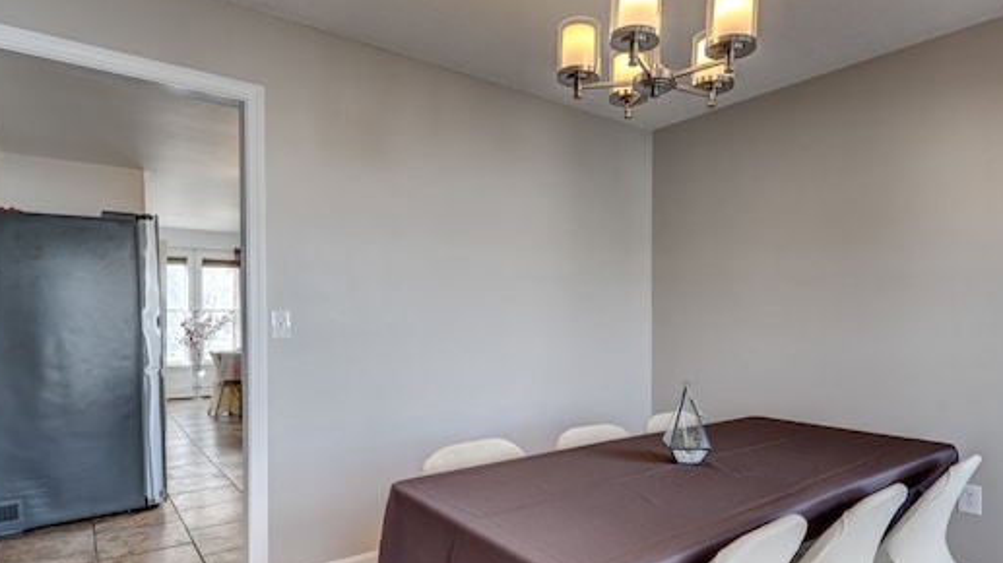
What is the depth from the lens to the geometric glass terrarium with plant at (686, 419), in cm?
187.3
